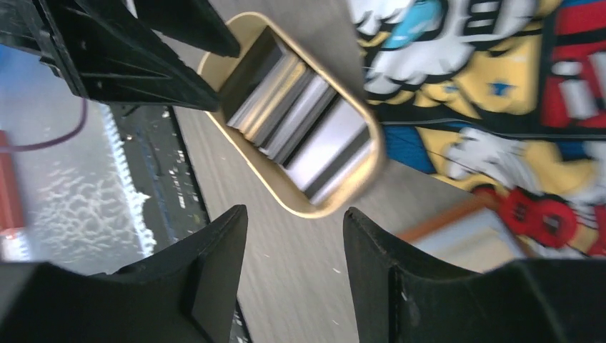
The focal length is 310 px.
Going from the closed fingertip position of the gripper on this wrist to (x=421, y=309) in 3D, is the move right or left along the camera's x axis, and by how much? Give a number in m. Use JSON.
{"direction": "right", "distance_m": 0.025}

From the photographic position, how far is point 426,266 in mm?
74

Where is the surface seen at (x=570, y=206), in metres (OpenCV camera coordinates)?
(0.173, 0.020, 0.195)

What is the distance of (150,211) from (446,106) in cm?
36.3

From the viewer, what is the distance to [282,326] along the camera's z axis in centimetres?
31.5

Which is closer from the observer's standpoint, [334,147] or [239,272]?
[239,272]

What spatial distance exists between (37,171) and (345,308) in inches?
23.28

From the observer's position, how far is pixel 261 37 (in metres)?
0.278

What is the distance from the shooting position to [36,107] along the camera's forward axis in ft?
1.780

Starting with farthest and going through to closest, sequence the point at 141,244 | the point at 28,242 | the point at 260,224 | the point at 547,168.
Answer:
the point at 28,242 > the point at 141,244 > the point at 260,224 > the point at 547,168

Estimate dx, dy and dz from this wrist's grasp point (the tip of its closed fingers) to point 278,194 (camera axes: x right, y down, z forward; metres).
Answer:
(-0.015, -0.002, 0.111)

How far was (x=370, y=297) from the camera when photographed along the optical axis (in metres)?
0.094

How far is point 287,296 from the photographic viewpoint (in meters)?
0.310

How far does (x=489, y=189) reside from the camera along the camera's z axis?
0.217m

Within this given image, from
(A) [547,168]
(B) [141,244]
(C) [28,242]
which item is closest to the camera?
(A) [547,168]

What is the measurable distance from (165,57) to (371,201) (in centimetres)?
18.7

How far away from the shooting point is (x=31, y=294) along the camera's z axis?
0.034 meters

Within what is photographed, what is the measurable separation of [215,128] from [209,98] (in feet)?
0.479

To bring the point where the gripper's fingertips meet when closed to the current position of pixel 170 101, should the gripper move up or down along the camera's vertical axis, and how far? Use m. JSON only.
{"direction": "up", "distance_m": 0.068}

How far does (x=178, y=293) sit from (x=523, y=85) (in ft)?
0.729

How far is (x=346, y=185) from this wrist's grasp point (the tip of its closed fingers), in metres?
0.119

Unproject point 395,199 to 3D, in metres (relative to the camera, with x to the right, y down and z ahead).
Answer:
(0.079, 0.020, 0.254)

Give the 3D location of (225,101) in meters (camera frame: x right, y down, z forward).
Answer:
(-0.071, -0.072, 0.299)

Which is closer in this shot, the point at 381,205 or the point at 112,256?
the point at 381,205

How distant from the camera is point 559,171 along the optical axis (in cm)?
19.5

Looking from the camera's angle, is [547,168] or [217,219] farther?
[547,168]

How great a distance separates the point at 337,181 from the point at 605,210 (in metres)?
0.173
